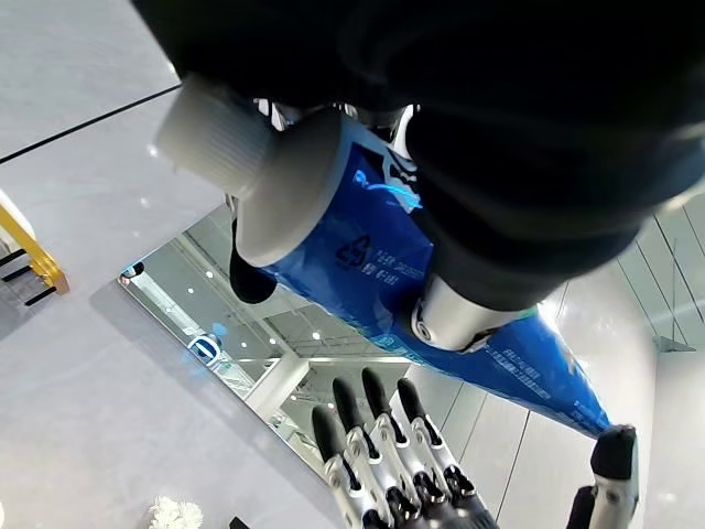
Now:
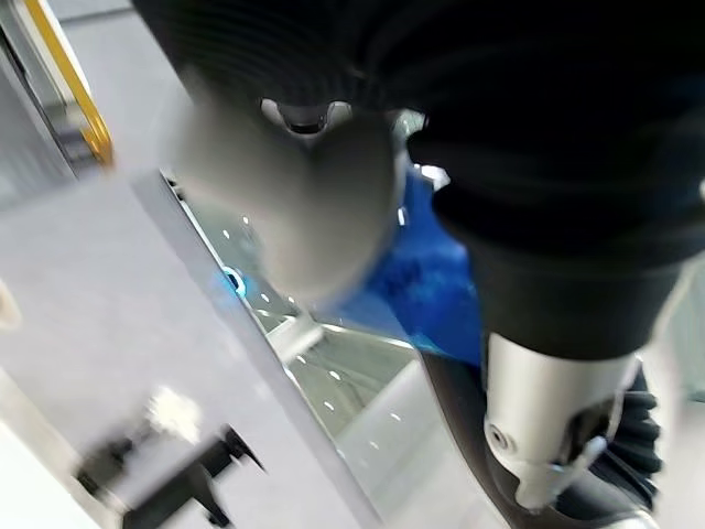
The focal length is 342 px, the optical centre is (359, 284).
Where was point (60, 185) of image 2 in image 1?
[13, 325]
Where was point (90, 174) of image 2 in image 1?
[43, 305]
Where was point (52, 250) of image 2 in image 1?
[17, 394]
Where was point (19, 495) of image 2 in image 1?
out of view
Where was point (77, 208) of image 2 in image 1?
[36, 343]
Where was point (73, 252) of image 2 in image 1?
[40, 390]
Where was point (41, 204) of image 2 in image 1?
out of view
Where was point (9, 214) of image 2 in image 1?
out of view
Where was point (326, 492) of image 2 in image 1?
out of view
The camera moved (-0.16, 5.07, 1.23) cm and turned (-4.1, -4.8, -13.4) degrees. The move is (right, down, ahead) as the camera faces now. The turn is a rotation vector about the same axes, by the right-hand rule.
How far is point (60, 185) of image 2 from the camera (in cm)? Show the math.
Match in image 1: (13, 325)
Lens distortion: small
Without the rotation = (13, 325) rotated by (4.1, 4.8, 13.4) degrees = (68, 226)
Parallax in y = 226 - 185 = 41 px
Pixels from centre = 226 - 284 = -58 px
Depth = (focal length × move down - pixels from centre × move ahead) / parallax = (342 × 5.07 - (-58) × 1.23) / 41 = (1733.94 - (-71.34)) / 41 = 1805.28 / 41 = 44.0 cm
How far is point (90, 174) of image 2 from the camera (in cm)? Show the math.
Match in image 1: (43, 305)
Lens distortion: small
Without the rotation = (43, 305) rotated by (4.1, 4.8, 13.4) degrees = (97, 214)
Parallax in y = 214 - 174 = 40 px
Pixels from centre = 214 - 284 = -70 px
Depth = (focal length × move down - pixels from centre × move ahead) / parallax = (342 × 5.07 - (-70) × 1.23) / 40 = (1733.94 - (-86.1)) / 40 = 1820.04 / 40 = 45.5 cm
